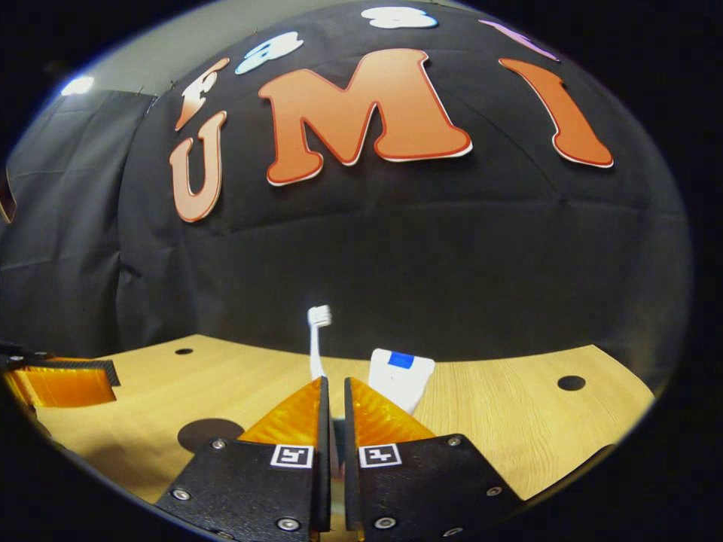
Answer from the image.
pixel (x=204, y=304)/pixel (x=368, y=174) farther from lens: Pixel (x=204, y=304).
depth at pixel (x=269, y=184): 38 cm.
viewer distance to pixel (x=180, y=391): 27 cm.
